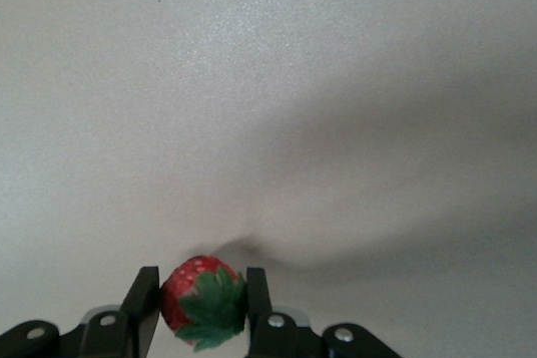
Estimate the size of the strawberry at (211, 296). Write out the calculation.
Physical size ≈ 3.2 cm
Edge pixels: (167, 324), (242, 278)
Size in pixels = √((242 - 167)² + (324 - 278)²) = 88 px
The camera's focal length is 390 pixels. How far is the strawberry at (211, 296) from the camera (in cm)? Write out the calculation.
Depth = focal length × physical size / size in pixels = 390 × 3.2 / 88 = 14.2 cm
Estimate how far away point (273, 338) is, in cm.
10.8
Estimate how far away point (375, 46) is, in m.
0.137
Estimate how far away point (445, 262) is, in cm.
14.5
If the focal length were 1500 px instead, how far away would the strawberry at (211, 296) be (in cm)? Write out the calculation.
Depth = focal length × physical size / size in pixels = 1500 × 3.2 / 88 = 54.5 cm
